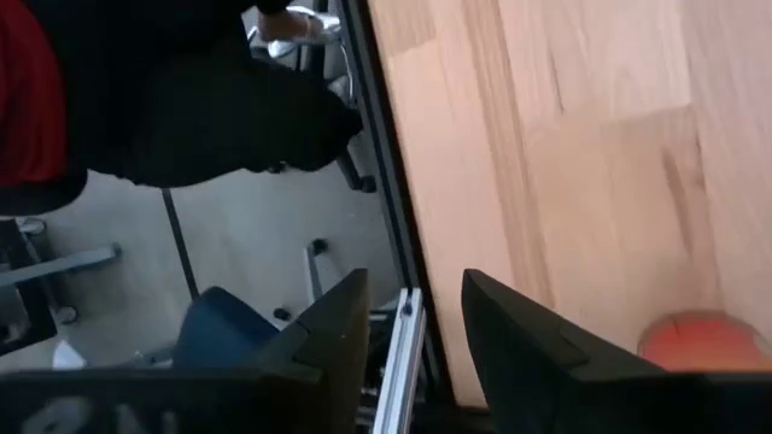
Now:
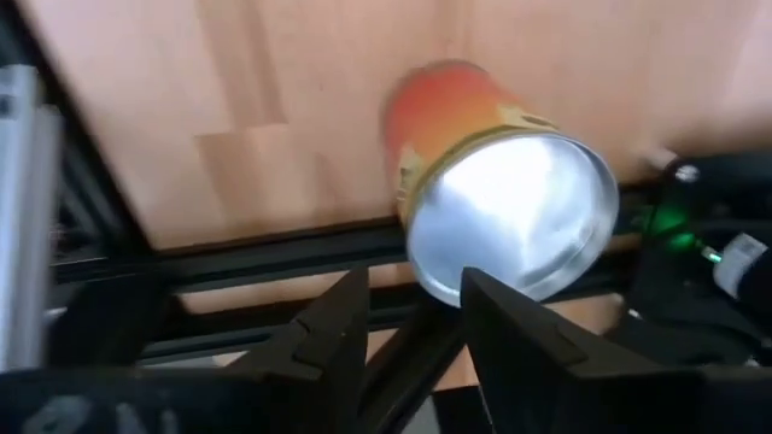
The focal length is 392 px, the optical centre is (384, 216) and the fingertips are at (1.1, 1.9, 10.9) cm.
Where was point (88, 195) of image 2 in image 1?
[427, 357]
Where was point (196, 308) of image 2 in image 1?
out of view
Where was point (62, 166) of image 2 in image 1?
[421, 341]
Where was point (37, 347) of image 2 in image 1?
out of view
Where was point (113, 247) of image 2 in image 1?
[432, 393]
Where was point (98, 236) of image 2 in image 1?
[426, 385]
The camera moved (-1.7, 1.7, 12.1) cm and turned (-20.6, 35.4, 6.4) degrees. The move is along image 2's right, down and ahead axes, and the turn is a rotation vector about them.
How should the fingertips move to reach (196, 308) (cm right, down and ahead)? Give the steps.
Same point in image 1: out of view, so can't triangulate
Estimated depth ≈ 22.6 cm
Right of the camera = (x − centre x) × depth / focal length = (196 − 384) × 22.6 / 392 = -10.8 cm
Down from the camera = (y − centre y) × depth / focal length = (308 − 216) × 22.6 / 392 = 5.3 cm
Offset = (right, down, depth) − fingertips = (-10.8, 5.3, 22.6) − (1.1, 1.9, 10.9) = (-11.9, 3.4, 11.7) cm
Between the fingers? no
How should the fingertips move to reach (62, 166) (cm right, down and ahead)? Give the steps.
Same point in image 1: (421, 341)
Lens distortion: small
Without the rotation = (421, 341) rotated by (20.6, -35.4, -6.4) degrees = (168, 208)
Disparity in x = 168 − 62 = 106 px
Pixels from centre = 168 − 384 = -216 px
Depth = (focal length × move right − pixels from centre × move ahead) / disparity = (392 × (-1.7) − (-216) × 12.1) / 106 = (-666.4 − (-2613.6)) / 106 = 1947.2 / 106 = 18.4 cm
Right of the camera ≈ -15.4 cm
Down from the camera ≈ -2.3 cm
Offset = (right, down, depth) − fingertips = (-15.4, -2.3, 18.4) − (1.1, 1.9, 10.9) = (-16.5, -4.2, 7.5) cm
Between the fingers? no
